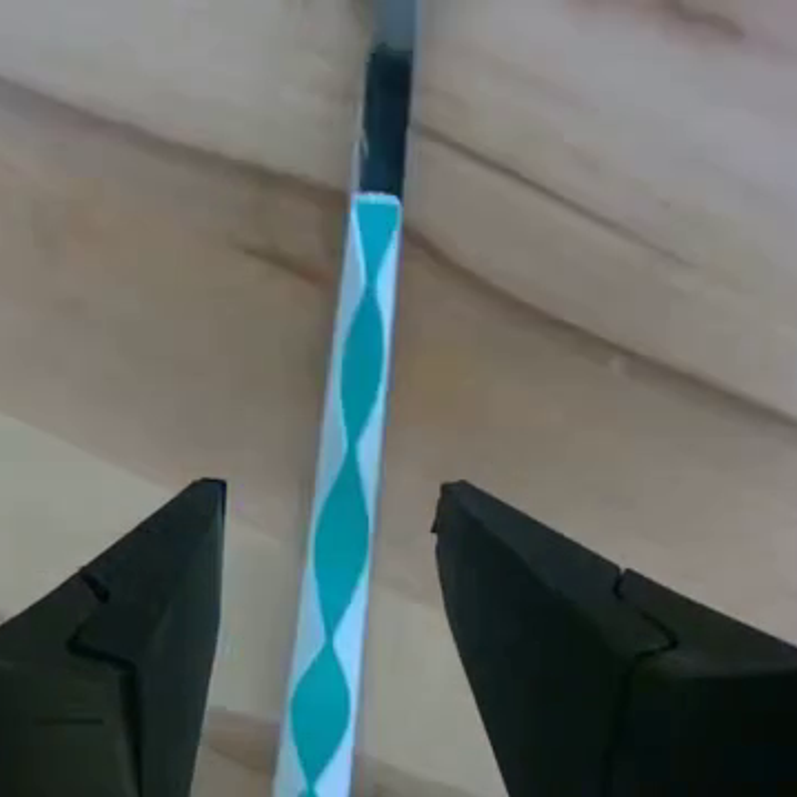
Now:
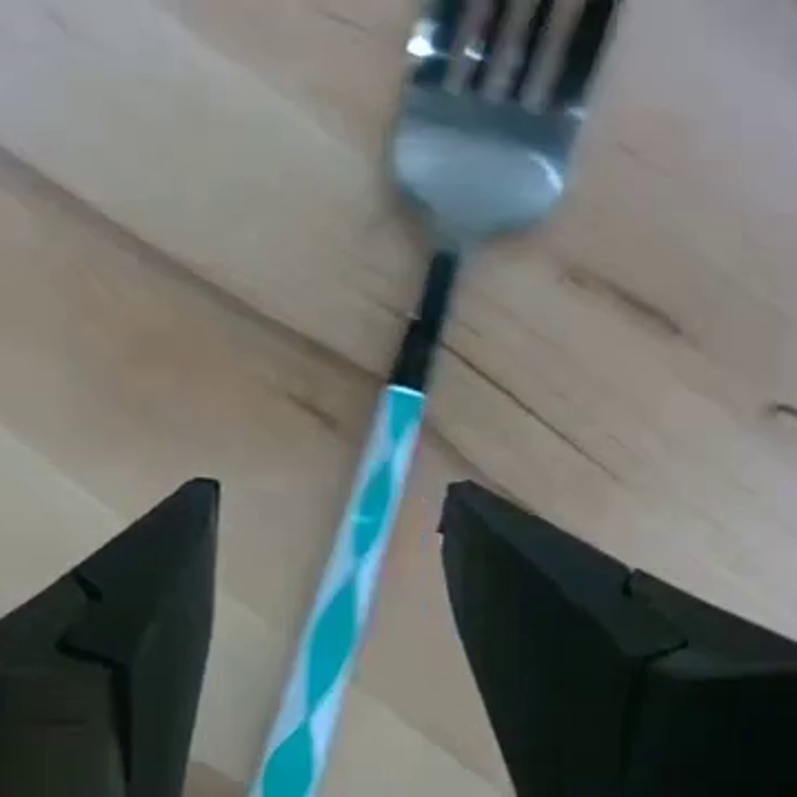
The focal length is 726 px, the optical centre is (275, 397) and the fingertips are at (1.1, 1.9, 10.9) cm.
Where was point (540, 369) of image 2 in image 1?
[548, 132]
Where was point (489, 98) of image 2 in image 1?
out of view
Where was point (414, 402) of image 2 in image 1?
[388, 216]
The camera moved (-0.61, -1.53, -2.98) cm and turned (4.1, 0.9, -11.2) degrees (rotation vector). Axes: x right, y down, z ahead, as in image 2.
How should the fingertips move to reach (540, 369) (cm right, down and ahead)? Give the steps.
In image 1: (548, 132)
Lens distortion: small
Without the rotation = (548, 132) rotated by (-4.1, -0.9, 11.2) degrees = (570, 245)
Parallax in y = 245 - 369 = -124 px
Pixels from centre = 245 - 397 = -152 px
Depth = (focal length * move down - pixels from centre * move ahead) / parallax = (726 * (-1.53) - (-152) * (-2.98)) / (-124) = (-1110.78 - 452.96) / (-124) = -1563.74 / (-124) = 12.6 cm
Right of the camera = (x - centre x) * depth / focal length = (540 - 275) * 12.6 / 726 = 4.6 cm
Down from the camera = (y - centre y) * depth / focal length = (369 - 397) * 12.6 / 726 = -0.5 cm
From the fingertips = (right, down, depth) - fingertips = (4.6, -0.5, 12.6) - (1.1, 1.9, 10.9) = (3.5, -2.4, 1.7) cm
If I closed now, would that point be between the fingertips? no
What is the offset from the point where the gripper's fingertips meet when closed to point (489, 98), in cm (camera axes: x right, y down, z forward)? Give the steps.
In image 1: out of view, so can't triangulate
Depth by eye ~ 11.6 cm
Right of the camera = (x - centre x) * depth / focal length = (489 - 275) * 11.6 / 726 = 3.4 cm
Down from the camera = (y - centre y) * depth / focal length = (98 - 397) * 11.6 / 726 = -4.8 cm
From the fingertips = (right, down, depth) - fingertips = (3.4, -4.8, 11.6) - (1.1, 1.9, 10.9) = (2.3, -6.7, 0.7) cm
If I closed now, would that point be between the fingertips? no
